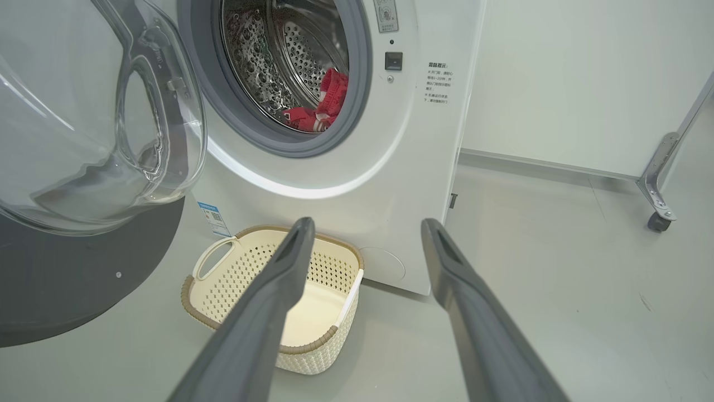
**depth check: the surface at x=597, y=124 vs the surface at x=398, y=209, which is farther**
the surface at x=597, y=124

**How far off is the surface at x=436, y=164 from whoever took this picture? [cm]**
36.4 centimetres

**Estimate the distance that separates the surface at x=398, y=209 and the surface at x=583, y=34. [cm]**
66.2 centimetres

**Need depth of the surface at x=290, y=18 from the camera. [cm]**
64.9 centimetres

